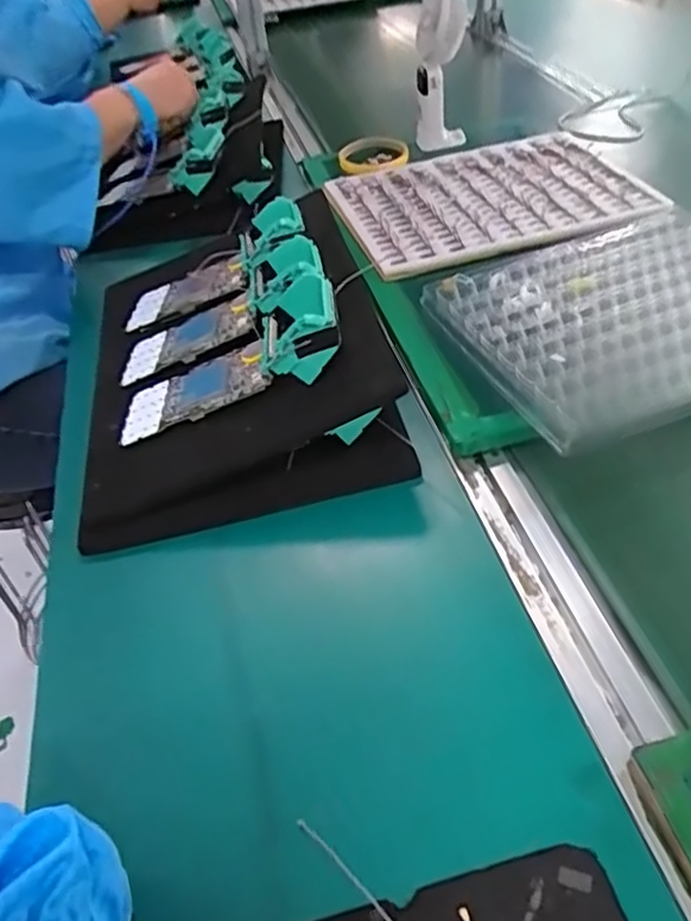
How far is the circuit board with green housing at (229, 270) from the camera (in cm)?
66.3
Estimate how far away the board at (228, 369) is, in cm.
54.5
